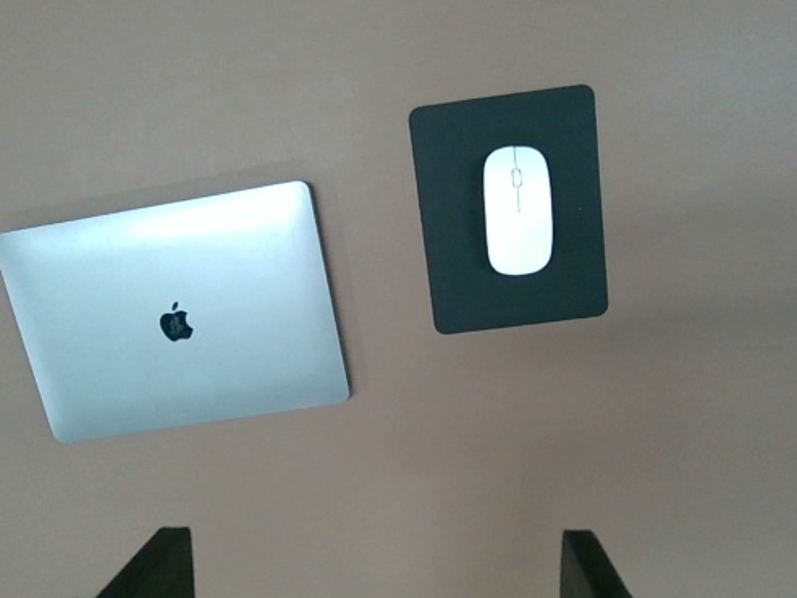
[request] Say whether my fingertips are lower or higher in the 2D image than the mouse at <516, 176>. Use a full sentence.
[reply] The fingertips are lower in the 2D image.
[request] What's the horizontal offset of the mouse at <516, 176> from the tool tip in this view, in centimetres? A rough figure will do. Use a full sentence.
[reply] The arm's lateral step to align the jaws with the mouse at <516, 176> is 10 centimetres right.
